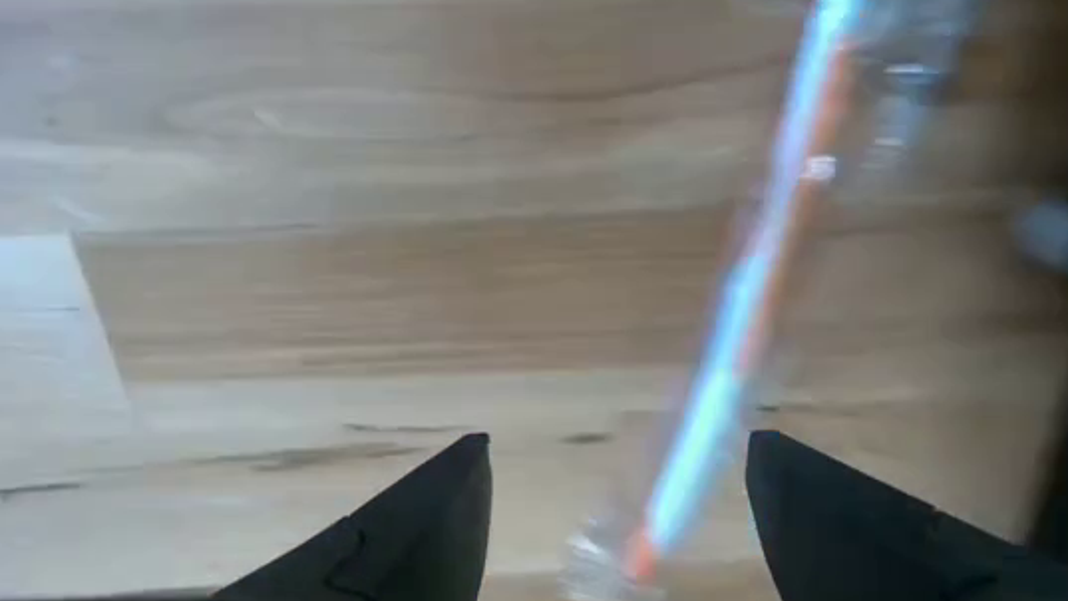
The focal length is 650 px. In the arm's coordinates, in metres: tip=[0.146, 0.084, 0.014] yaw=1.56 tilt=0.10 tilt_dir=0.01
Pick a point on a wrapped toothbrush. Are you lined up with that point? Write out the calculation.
Wrapped toothbrush: pixel (754, 305)
Spot straight below the gripper: (617, 363)
Gap right in the picture: about 0.028 m
Gap up in the picture: about 0.013 m
Picture right, in the arm's axes = (cos(yaw), sin(yaw)) = (cos(1.56), sin(1.56)) = (0.011, 1.000)
Picture up, in the arm's axes = (-sin(yaw), cos(yaw)) = (-1.000, 0.011)
Move = gap right * picture right + gap up * picture up = 0.028 * (0.011, 1.000) + 0.013 * (-1.000, 0.011) = (-0.013, 0.028) m
Goal = tip + move = (0.146, 0.084) + (-0.013, 0.028) = (0.133, 0.112) m
Distance to move = sqrt((-0.013)^2 + 0.028^2) = 0.031 m
Lined up (within 0.02 m)? 0.031 >= 0.02, so no
